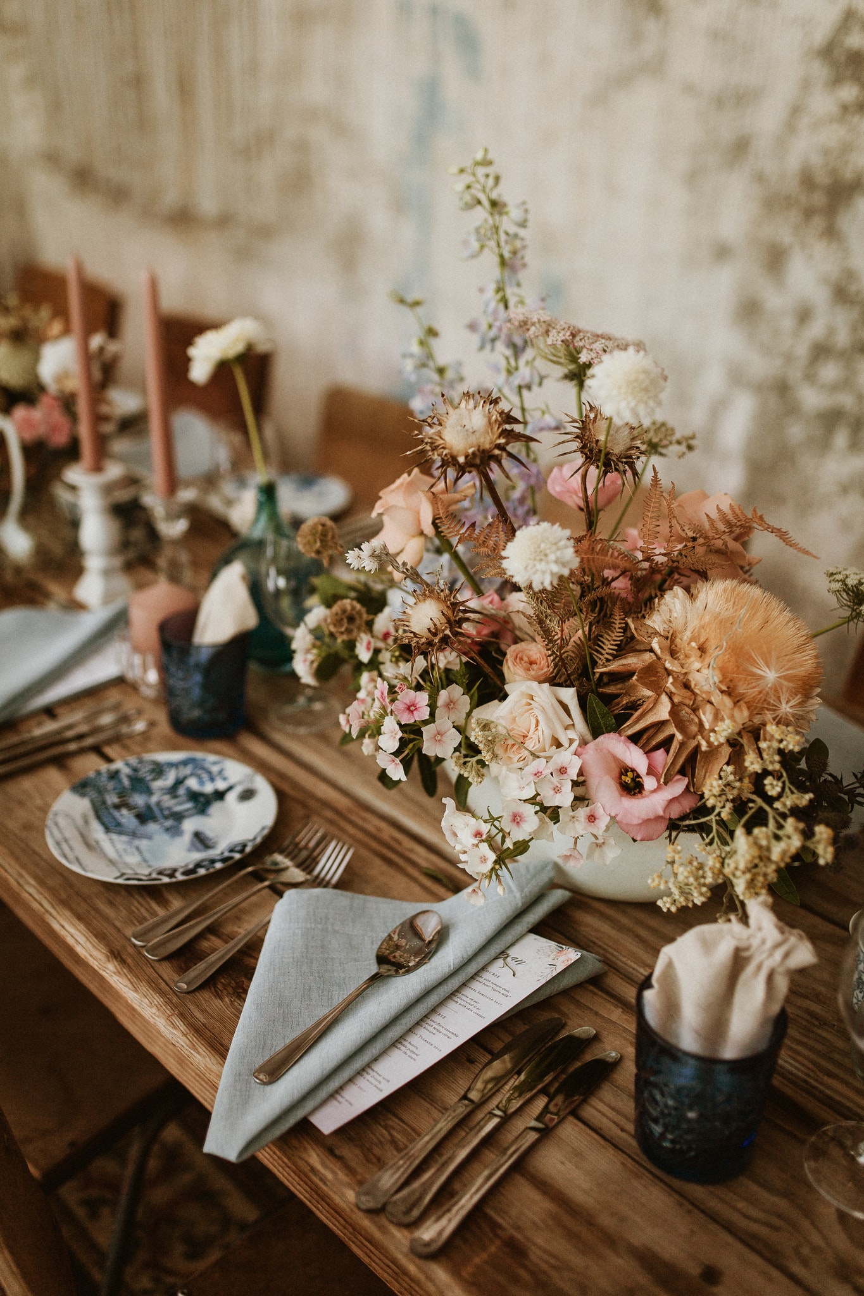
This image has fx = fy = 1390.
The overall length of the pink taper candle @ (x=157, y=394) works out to 10.0 inches.
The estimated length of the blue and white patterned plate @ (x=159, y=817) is 8.2 inches.
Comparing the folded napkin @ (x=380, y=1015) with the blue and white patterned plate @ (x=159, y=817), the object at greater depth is the blue and white patterned plate.
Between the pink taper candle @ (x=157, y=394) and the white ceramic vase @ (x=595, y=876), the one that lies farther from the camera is the pink taper candle.
